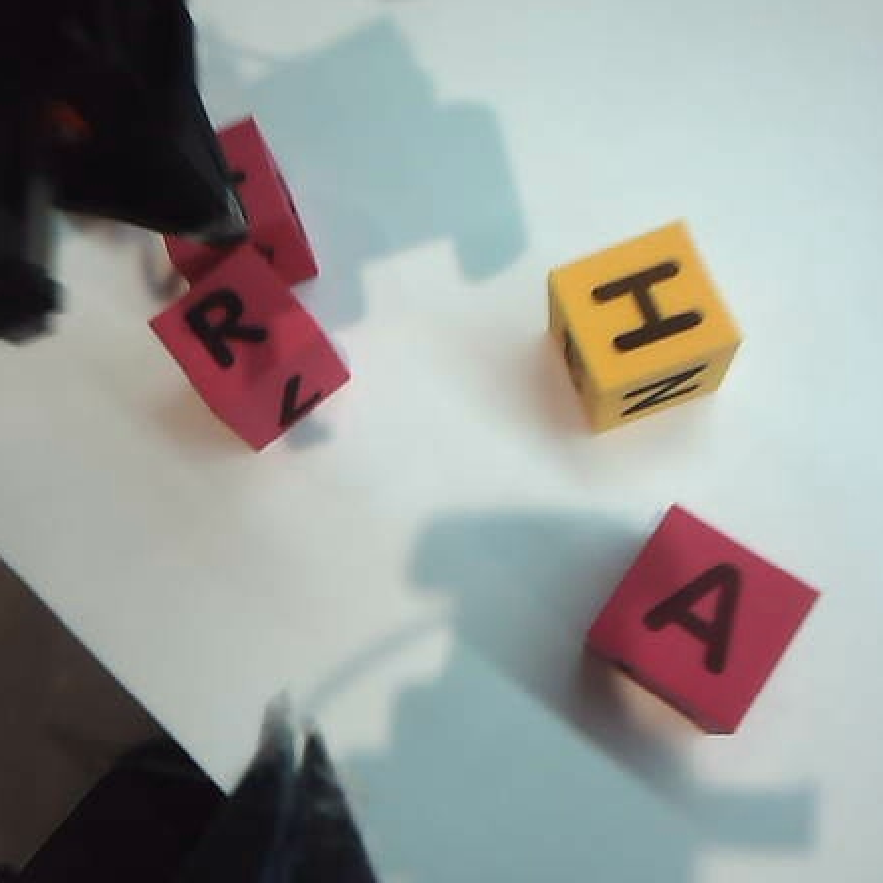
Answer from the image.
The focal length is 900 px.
L/R of the red block near (701, 616) w.r.t. gripper: right
the red block near (701, 616) axial distance ahead of gripper (millimeters): 144
